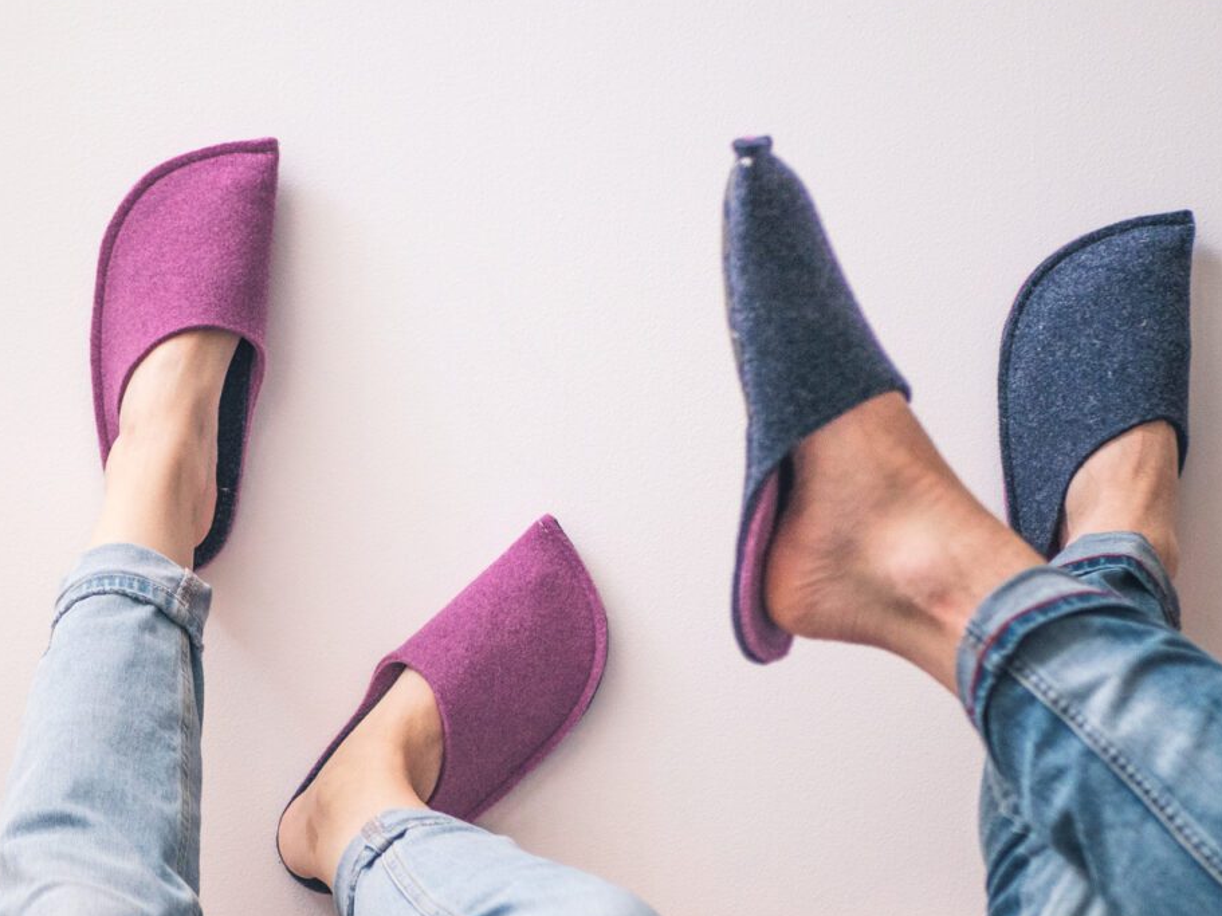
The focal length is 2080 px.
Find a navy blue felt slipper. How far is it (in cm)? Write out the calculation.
Pixel: (786, 356)
Edge pixels: (771, 144), (771, 660)
Apparent span = 660 - 144 = 516 px
Actual span ≈ 25.9 cm
Depth = focal length × actual span / apparent span = 2080 × 25.9 / 516 = 104.4 cm
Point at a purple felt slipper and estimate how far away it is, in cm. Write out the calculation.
Pixel: (189, 286)
Edge pixels: (192, 563), (199, 152)
Apparent span = √((199 - 192)² + (563 - 152)²) = 411 px
Actual span ≈ 26.4 cm
Depth = focal length × actual span / apparent span = 2080 × 26.4 / 411 = 133.6 cm
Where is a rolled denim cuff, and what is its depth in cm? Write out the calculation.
Pixel: (1018, 622)
Edge pixels: (958, 676), (1081, 580)
Apparent span = √((1081 - 958)² + (676 - 580)²) = 156 px
Actual span ≈ 7.3 cm
Depth = focal length × actual span / apparent span = 2080 × 7.3 / 156 = 97.3 cm
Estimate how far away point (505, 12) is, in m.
1.363
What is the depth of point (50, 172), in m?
1.368
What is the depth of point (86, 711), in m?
1.090
